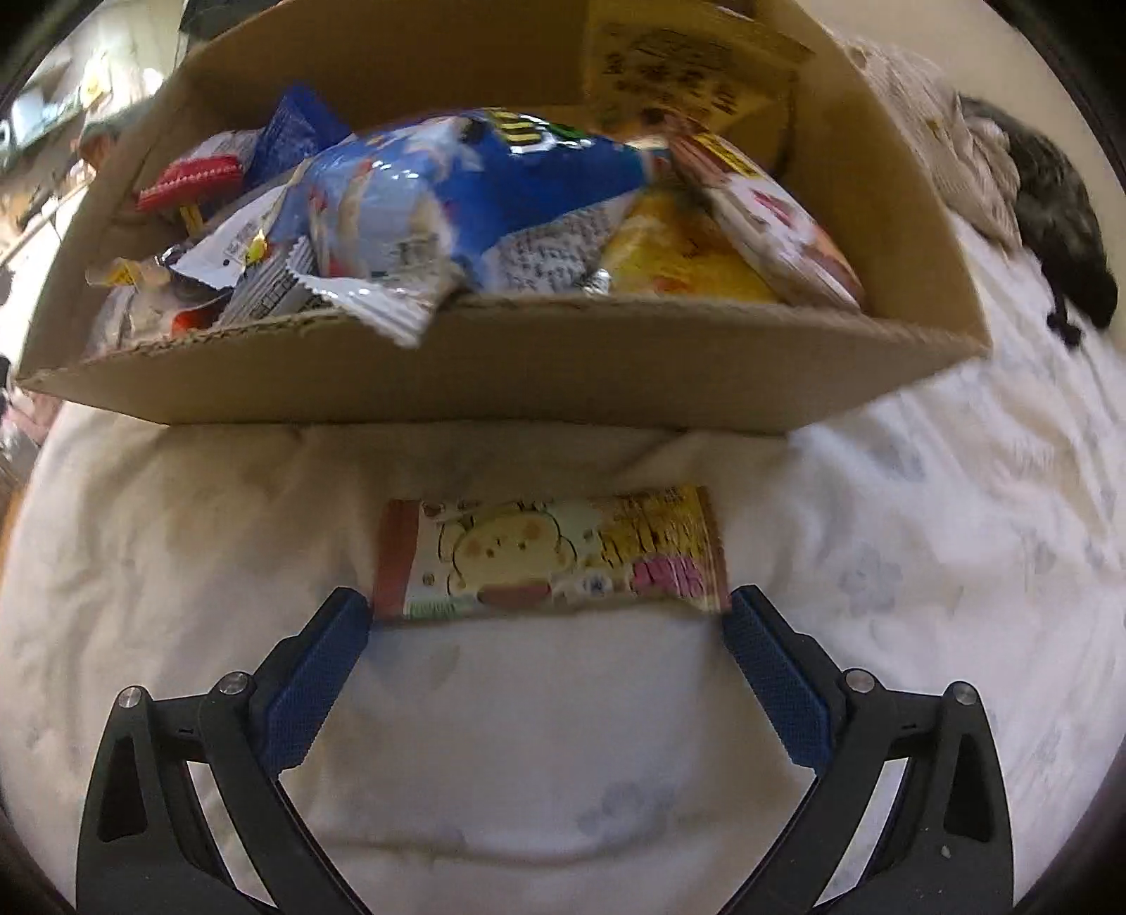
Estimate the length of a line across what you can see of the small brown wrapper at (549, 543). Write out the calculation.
Actual size: about 2.8 cm
Endpoints: (548, 501), (551, 610)
Apparent size = sqrt((551 - 548)^2 + (610 - 501)^2) = 109 px
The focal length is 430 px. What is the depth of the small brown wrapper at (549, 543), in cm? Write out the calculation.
Depth = focal length * actual size / apparent size = 430 * 2.8 / 109 = 11.0 cm
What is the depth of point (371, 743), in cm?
8.1
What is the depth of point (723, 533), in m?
0.106
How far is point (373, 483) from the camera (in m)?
0.121
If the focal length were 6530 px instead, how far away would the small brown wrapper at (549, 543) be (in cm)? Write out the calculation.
Depth = focal length * actual size / apparent size = 6530 * 2.8 / 109 = 167.7 cm
